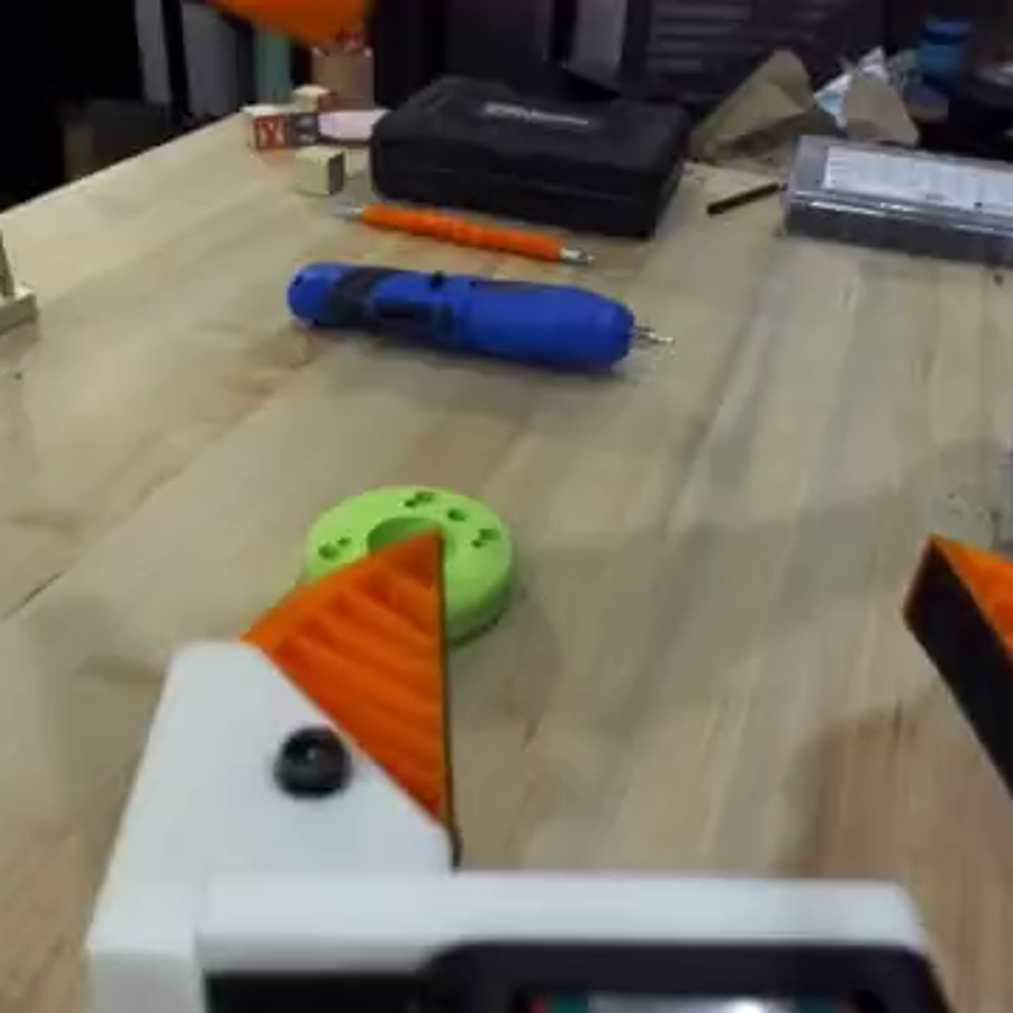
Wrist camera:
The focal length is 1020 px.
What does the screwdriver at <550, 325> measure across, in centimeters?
about 4.3 cm
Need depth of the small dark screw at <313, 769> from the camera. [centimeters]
about 12.9 cm
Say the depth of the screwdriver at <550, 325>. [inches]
about 22.7 in
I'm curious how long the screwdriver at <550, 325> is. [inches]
about 9.1 in
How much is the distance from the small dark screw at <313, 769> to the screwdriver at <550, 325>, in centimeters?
about 47.4 cm
